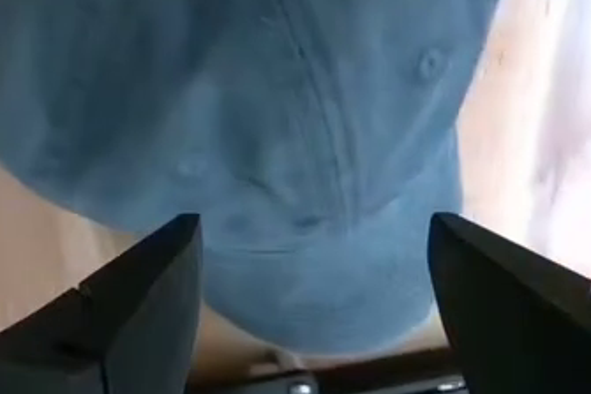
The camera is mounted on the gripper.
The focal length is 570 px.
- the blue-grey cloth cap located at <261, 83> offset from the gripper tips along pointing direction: 7.9 centimeters.
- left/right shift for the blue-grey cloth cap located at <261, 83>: Left 1.4 centimeters.
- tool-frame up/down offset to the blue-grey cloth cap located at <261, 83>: Up 0.8 centimeters.
